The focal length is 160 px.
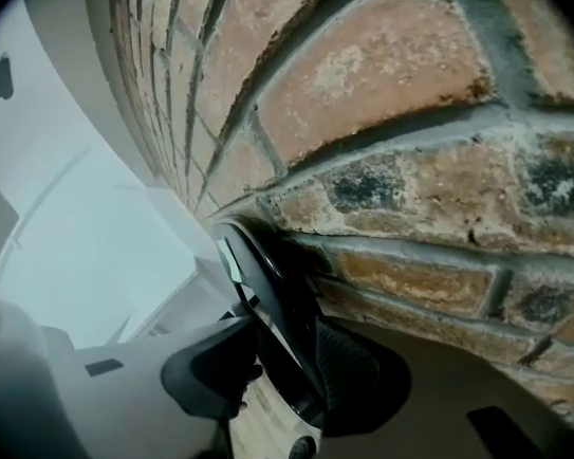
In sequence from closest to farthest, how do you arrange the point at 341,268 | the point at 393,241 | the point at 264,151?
the point at 393,241, the point at 264,151, the point at 341,268

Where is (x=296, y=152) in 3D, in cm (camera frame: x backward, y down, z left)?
(-8.9, -4.5, -0.6)

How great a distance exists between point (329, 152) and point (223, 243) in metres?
0.185

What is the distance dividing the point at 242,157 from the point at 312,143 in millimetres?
76

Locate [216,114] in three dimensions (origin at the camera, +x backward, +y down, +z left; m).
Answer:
(-0.113, -0.098, 0.059)

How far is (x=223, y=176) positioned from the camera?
18.8 cm

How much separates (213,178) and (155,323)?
0.944 m

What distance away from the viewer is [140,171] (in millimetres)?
707

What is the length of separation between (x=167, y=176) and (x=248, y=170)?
0.838 m

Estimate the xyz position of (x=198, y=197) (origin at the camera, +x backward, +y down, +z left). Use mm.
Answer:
(-410, -93, 249)

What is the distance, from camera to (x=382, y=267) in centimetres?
9.8

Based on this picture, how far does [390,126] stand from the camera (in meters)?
0.049

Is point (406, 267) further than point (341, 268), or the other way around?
point (341, 268)

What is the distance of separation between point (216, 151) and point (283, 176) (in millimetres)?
98

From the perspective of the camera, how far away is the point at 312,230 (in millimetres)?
130

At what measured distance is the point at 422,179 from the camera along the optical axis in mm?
52

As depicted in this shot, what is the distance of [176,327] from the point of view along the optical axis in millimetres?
1095

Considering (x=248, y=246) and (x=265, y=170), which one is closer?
(x=265, y=170)

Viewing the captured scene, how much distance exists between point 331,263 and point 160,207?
1.319 metres

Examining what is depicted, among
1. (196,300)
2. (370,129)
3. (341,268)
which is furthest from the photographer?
(196,300)

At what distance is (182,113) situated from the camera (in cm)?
14.9

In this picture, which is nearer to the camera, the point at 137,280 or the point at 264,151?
the point at 264,151

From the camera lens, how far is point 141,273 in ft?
3.090
